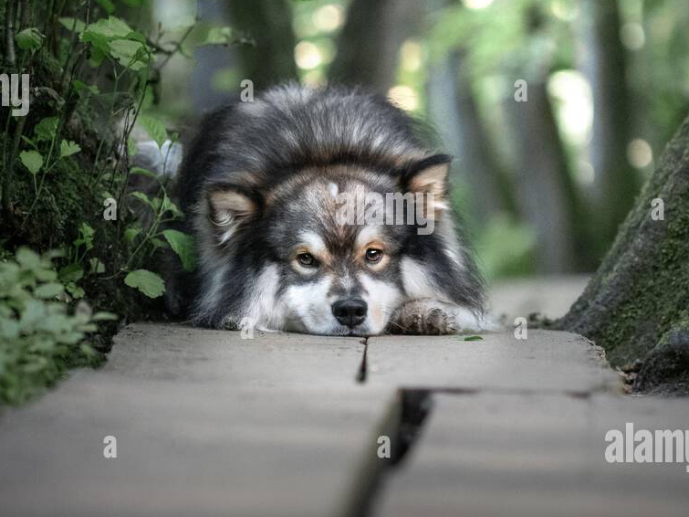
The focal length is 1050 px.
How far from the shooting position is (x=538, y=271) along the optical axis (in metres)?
16.4

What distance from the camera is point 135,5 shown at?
562 cm

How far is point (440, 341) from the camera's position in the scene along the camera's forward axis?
4.67m

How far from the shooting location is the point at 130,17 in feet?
22.6

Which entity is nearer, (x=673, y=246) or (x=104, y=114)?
(x=673, y=246)

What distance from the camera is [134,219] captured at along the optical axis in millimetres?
5451

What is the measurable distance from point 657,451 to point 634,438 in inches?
3.9

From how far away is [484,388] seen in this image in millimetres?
3317

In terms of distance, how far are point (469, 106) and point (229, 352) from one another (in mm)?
18649

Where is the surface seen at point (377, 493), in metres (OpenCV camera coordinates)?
(0.08, 0.57, 2.53)

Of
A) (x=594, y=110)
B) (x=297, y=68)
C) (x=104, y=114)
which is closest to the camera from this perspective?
(x=104, y=114)

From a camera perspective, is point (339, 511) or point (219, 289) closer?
point (339, 511)

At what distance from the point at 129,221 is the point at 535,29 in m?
12.4

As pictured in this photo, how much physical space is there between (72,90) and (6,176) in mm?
535

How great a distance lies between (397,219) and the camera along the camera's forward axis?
5.83 meters

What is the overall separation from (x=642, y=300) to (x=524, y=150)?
11408mm

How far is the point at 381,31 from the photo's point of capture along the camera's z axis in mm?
11130

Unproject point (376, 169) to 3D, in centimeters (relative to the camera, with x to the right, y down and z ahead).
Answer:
(18, -51, 603)

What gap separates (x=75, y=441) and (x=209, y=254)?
3.30 meters

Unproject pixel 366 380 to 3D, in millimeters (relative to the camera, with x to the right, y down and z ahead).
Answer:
(73, 404, 3486)

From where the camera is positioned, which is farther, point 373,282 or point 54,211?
point 373,282

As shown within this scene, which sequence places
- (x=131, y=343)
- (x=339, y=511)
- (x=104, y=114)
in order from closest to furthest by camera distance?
(x=339, y=511) < (x=131, y=343) < (x=104, y=114)

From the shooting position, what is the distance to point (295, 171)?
5974 millimetres
